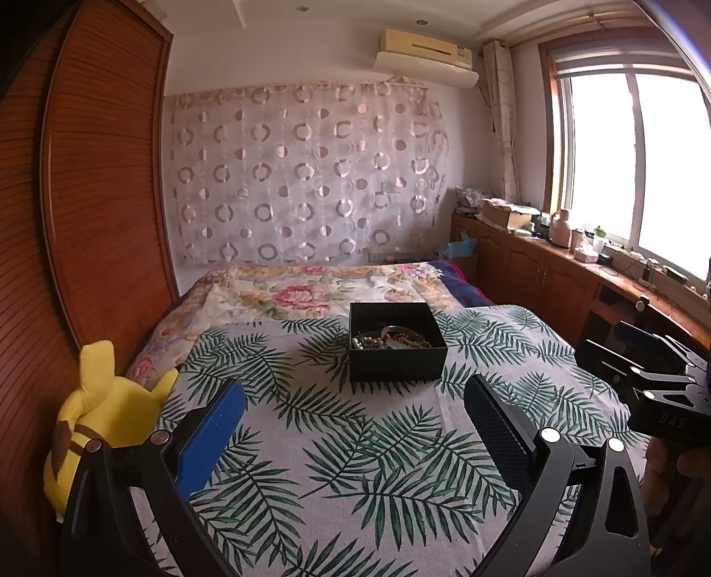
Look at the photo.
What distance is there between the surface at column 514, row 146 and the surface at column 273, row 261?
2.25m

Can you see whether the surface at column 157, row 354 or the surface at column 490, row 290 is farther from the camera?
the surface at column 490, row 290

what depth is the surface at column 278, row 130 at
1.71m

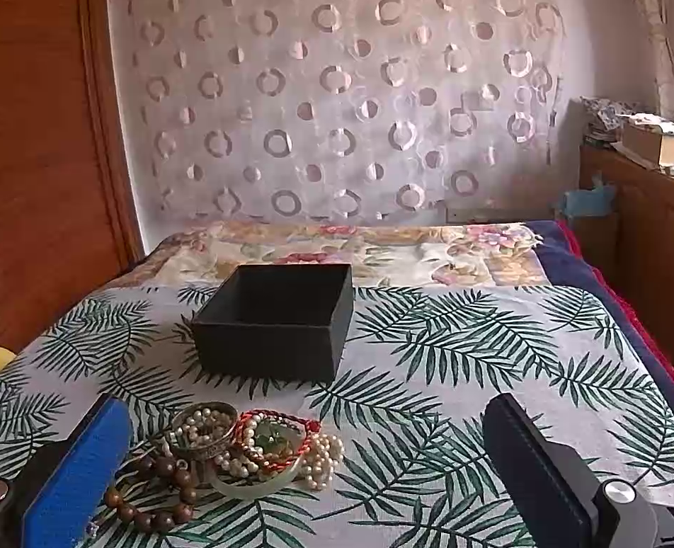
What distance is there between the surface at column 238, row 133 and the surface at column 268, row 430?
2.09m

Can you see whether the surface at column 442, row 67 or the surface at column 71, row 524 is farther from the camera?
the surface at column 442, row 67

what depth is the surface at column 268, row 430 at
0.30m

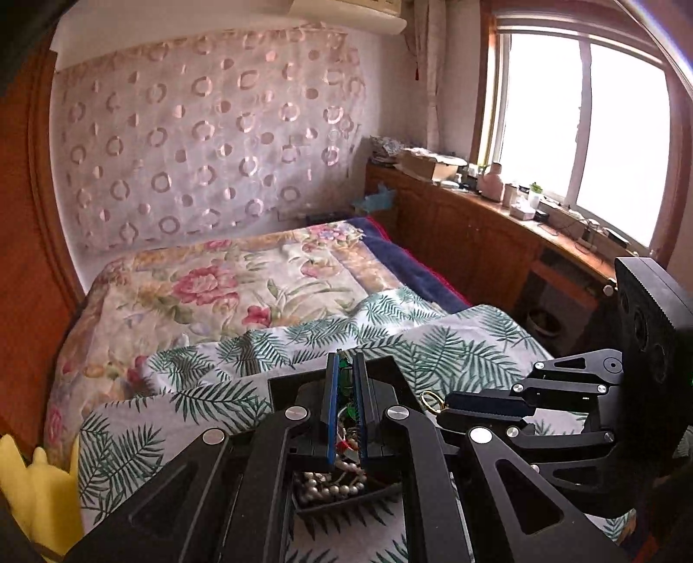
What distance is there between the surface at column 319, row 88 and the surface at column 338, row 497?
2.11m

Can you see whether the surface at column 285, row 436 or the surface at column 472, row 274 is farther from the camera?
the surface at column 472, row 274

what depth is the surface at column 338, row 497 at
0.17m

